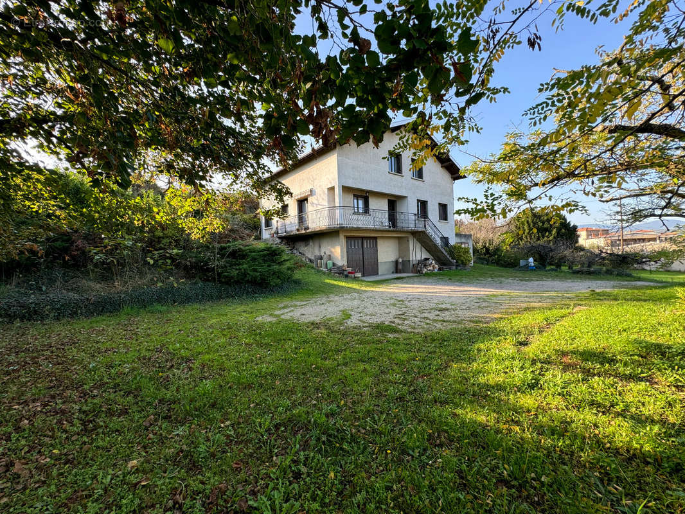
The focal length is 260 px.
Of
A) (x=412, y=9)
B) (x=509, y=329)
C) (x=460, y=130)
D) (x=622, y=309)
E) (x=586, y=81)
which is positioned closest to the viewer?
(x=412, y=9)

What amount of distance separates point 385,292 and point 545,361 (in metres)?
7.03

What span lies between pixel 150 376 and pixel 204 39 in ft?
12.6

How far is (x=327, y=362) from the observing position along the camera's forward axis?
3672 millimetres

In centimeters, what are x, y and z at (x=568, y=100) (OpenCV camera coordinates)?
(223, -155, 253)

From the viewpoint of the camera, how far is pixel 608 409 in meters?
2.38

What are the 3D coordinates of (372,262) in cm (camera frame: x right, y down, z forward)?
(193, 35, 1653)

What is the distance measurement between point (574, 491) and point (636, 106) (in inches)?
117

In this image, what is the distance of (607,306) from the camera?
6387mm

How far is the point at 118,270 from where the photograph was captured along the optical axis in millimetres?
8172

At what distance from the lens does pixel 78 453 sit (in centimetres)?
205

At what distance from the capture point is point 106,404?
2.71m

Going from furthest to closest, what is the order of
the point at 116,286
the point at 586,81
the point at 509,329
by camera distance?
the point at 116,286 → the point at 509,329 → the point at 586,81

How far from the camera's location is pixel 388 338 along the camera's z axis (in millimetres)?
4656

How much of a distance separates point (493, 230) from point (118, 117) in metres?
26.8

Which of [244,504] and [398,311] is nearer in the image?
[244,504]

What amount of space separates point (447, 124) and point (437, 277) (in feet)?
43.6

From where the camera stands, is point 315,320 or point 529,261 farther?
point 529,261

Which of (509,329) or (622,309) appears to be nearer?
(509,329)

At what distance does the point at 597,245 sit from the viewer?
62.8ft

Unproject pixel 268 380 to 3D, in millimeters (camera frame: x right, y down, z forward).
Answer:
(-930, 1541, 3207)

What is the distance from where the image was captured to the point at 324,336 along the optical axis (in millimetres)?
4859

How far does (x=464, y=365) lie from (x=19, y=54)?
6.12 metres
